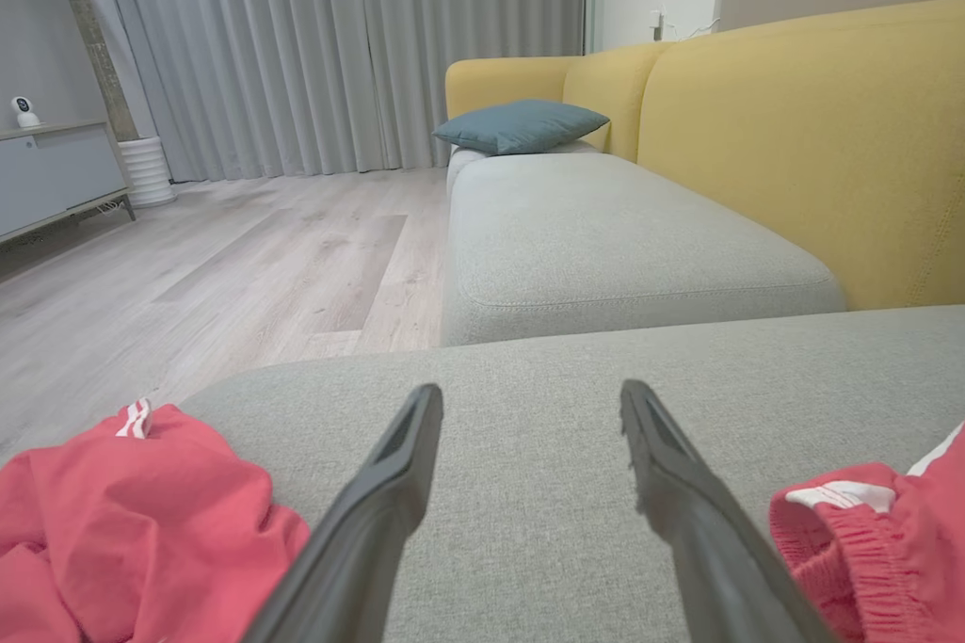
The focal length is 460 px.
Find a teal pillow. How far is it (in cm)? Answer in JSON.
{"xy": [531, 125], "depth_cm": 153.8}
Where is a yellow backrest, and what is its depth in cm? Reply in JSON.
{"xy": [908, 130], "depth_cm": 56.2}
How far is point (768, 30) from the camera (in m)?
0.896
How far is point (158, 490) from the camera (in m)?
0.206
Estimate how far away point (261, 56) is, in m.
2.957
